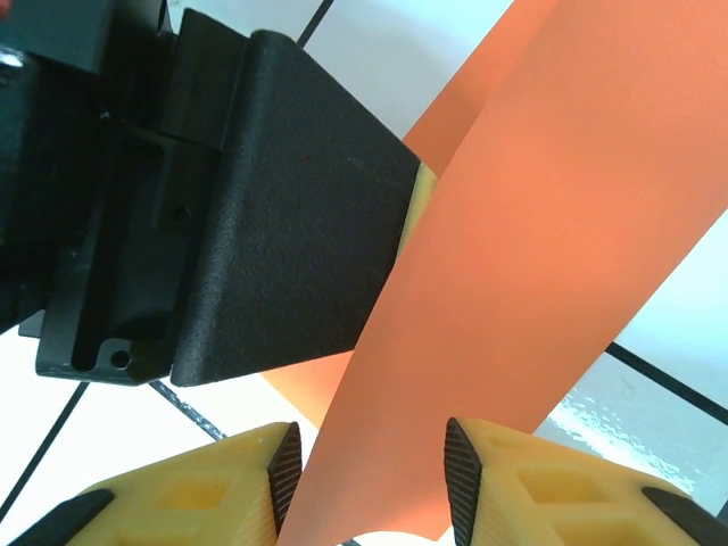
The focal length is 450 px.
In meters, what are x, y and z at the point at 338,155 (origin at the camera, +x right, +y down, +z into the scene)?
(-0.004, -0.021, 0.077)

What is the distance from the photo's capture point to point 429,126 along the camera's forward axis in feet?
0.52

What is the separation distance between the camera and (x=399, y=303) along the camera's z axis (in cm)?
9.6

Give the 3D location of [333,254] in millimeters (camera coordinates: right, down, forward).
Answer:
(-5, -4, 80)

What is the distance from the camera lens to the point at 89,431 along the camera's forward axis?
171 millimetres

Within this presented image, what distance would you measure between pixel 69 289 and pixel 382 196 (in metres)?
0.05

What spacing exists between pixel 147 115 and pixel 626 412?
0.15m

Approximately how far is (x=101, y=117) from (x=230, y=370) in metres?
0.04

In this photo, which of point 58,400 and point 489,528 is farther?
point 58,400

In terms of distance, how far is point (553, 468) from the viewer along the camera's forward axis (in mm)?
69

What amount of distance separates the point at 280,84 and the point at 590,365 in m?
0.12

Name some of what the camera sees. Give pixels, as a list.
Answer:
- paper (546, 228)

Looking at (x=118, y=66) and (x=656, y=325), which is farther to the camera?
(x=656, y=325)

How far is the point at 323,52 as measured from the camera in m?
0.17

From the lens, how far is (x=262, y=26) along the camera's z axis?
0.18m

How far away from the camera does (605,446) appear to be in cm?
13.6

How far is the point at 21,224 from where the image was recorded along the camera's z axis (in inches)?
1.97

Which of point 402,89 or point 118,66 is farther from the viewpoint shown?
point 402,89
